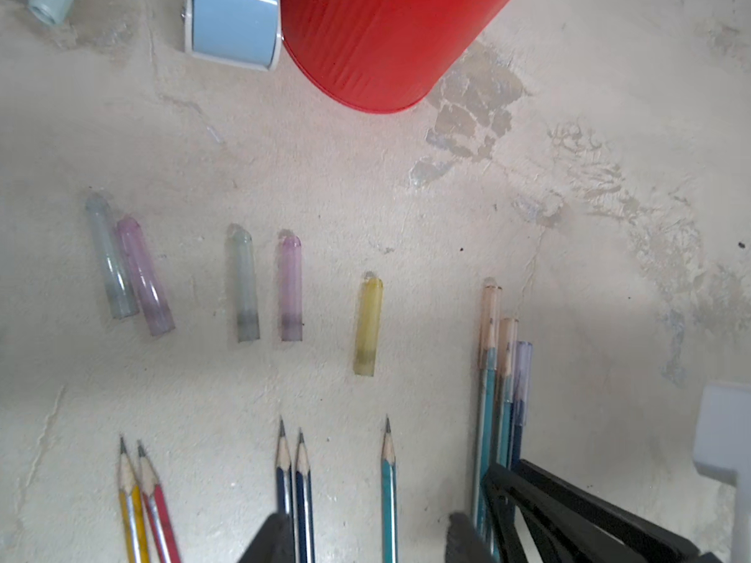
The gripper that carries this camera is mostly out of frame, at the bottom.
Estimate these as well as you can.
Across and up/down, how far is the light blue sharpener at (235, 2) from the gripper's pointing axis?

Shift 0.055 metres to the left and 0.112 metres up.

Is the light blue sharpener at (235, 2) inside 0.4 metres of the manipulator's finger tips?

Yes.

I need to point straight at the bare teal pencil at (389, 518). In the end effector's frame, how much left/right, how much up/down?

The in-plane displacement from the gripper axis to the bare teal pencil at (389, 518) amounts to 0.008 metres to the right and 0.102 metres down.

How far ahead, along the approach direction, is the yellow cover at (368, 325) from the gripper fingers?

About 0.128 metres along the axis.

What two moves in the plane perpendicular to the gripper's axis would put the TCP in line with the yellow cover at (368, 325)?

To line the gripper up with the yellow cover at (368, 325) in its own frame, it should move 0.003 metres to the left and 0.023 metres down.

